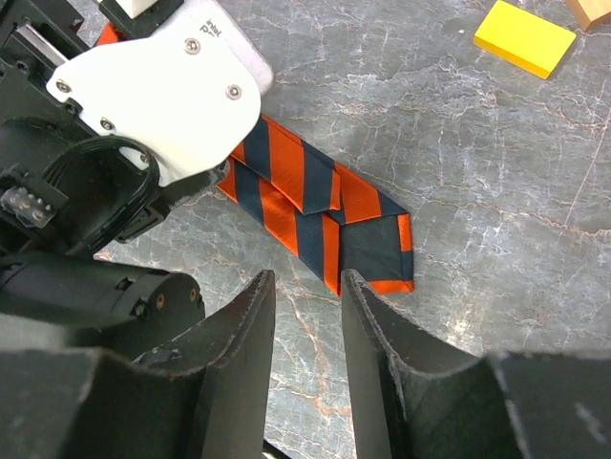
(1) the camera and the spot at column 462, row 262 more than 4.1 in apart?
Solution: yes
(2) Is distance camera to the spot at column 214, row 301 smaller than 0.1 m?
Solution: no
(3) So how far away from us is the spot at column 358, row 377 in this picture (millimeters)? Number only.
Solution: 103
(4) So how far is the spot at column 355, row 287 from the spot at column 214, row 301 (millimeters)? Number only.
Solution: 194
